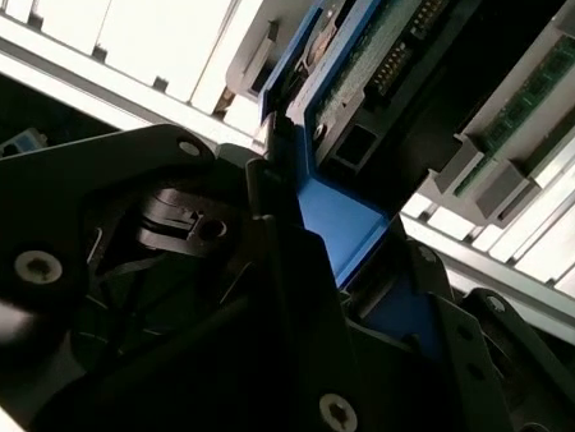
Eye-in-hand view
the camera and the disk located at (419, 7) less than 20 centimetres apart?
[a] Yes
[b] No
a
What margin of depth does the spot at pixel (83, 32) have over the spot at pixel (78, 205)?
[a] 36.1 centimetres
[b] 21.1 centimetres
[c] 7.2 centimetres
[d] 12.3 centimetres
b
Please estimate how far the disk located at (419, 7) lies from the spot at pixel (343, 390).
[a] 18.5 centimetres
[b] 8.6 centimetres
b
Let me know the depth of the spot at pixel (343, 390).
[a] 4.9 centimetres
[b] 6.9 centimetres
b
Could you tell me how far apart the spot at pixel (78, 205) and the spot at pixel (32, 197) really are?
0.7 centimetres
